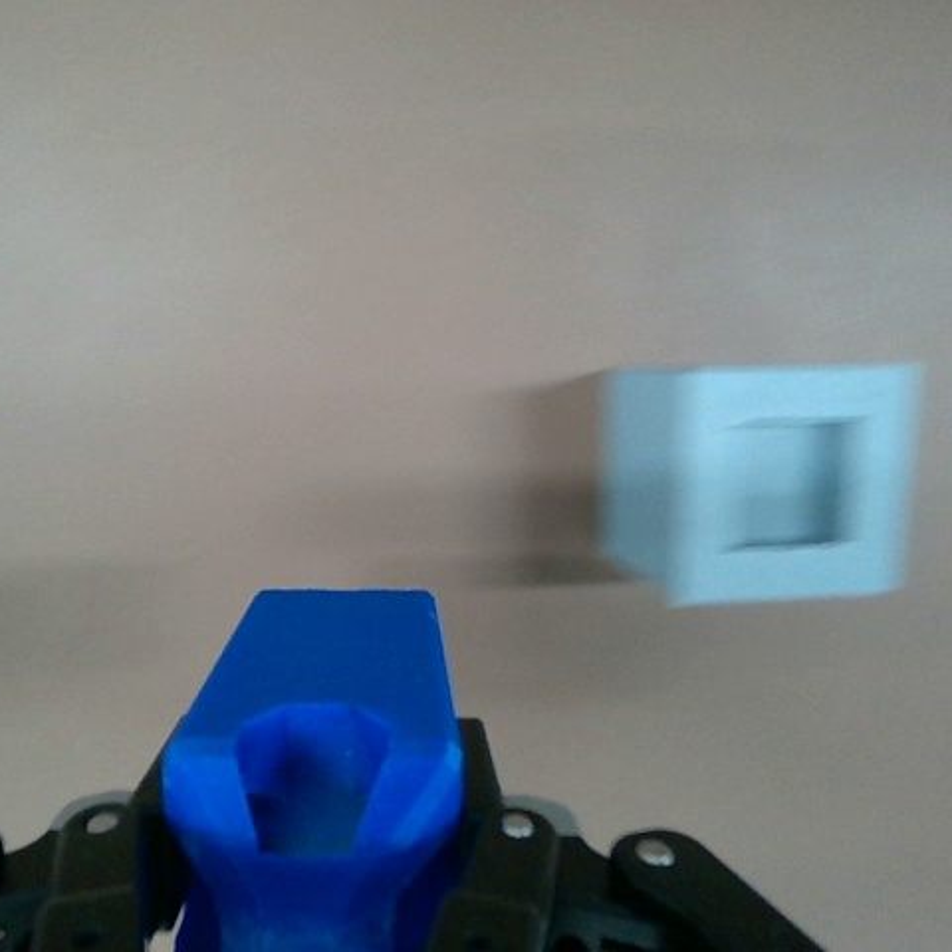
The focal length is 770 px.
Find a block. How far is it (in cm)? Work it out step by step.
Pixel: (758, 484)
Edges: (761, 367), (761, 599)
Apparent span = 599 − 367 = 232 px
Real span ≈ 9.1 cm
Distance from the camera = focal length × real span / apparent span = 770 × 9.1 / 232 = 30.2 cm
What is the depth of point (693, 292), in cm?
35.7
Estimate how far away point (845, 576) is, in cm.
30.2
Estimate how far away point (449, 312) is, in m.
0.348
